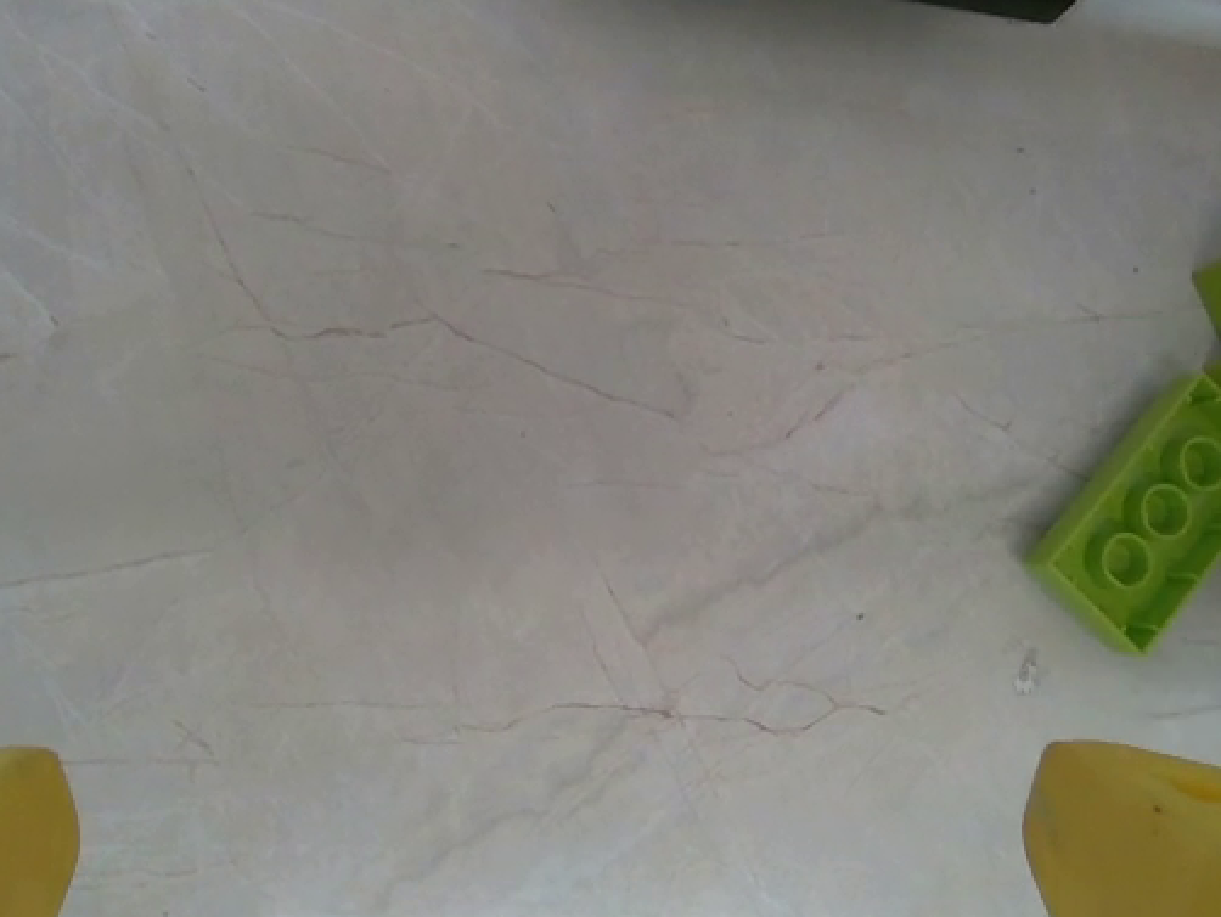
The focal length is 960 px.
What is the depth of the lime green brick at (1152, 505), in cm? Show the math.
True span ≈ 3.4 cm
Opposite edges: (1102, 465), (1217, 557)
Apparent span = sqrt((1217 - 1102)^2 + (557 - 465)^2) = 147 px
Depth = focal length * true span / apparent span = 960 * 3.4 / 147 = 22.2 cm
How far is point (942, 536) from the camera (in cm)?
22.8
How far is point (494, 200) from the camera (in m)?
0.223
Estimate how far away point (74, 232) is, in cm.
20.9
